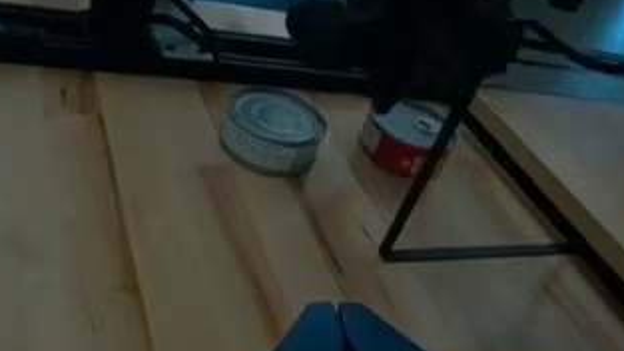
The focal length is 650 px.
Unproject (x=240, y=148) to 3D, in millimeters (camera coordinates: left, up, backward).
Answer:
(58, 21, -518)

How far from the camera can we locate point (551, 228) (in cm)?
59.6

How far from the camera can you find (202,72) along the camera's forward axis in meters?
0.613

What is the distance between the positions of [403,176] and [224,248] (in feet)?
0.697

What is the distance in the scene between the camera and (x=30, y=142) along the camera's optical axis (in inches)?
18.34

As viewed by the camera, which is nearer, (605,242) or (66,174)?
(605,242)

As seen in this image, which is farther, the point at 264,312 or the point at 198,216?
the point at 198,216

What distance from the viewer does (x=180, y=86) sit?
0.599m

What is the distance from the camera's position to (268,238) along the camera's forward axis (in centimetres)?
46.2

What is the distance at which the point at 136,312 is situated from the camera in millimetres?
370

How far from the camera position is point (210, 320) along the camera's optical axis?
1.258ft

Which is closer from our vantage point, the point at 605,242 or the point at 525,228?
the point at 605,242

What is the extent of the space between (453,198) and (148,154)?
0.269 meters

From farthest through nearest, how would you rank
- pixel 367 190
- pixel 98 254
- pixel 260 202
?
pixel 367 190, pixel 260 202, pixel 98 254

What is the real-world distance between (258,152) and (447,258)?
169mm

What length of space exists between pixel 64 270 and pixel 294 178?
8.36 inches

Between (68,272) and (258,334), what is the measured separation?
12.0cm

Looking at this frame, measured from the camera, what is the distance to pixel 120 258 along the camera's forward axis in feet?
1.316

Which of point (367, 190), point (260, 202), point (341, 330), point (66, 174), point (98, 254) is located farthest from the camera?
point (367, 190)

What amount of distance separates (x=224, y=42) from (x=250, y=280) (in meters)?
0.304

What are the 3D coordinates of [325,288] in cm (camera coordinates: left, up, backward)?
(-0.9, -7.7, -44.0)

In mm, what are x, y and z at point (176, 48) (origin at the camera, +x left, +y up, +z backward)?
(127, 117, -605)

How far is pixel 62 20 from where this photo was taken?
0.586 meters
